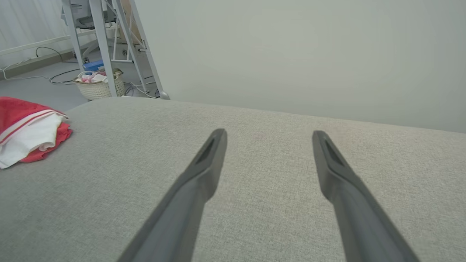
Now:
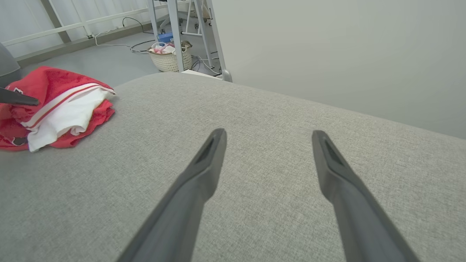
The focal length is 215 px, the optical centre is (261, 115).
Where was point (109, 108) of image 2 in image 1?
[67, 128]
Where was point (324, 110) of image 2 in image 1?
[239, 110]
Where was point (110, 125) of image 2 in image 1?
[72, 140]
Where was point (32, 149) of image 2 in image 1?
[3, 166]
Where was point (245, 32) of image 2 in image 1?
[177, 59]
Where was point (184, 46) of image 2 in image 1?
[115, 73]
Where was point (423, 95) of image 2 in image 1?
[307, 95]
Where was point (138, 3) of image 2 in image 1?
[54, 33]
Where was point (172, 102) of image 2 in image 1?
[123, 118]
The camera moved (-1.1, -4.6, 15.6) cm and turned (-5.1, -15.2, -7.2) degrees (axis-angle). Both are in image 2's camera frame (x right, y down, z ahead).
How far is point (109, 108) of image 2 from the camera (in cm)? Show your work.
Match in image 1: (67, 128)
Lens distortion: too large to triangulate
Estimated depth ≈ 36.1 cm
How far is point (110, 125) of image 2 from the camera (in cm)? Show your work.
Match in image 1: (72, 140)
Lens distortion: too large to triangulate
Estimated depth ≈ 33.9 cm
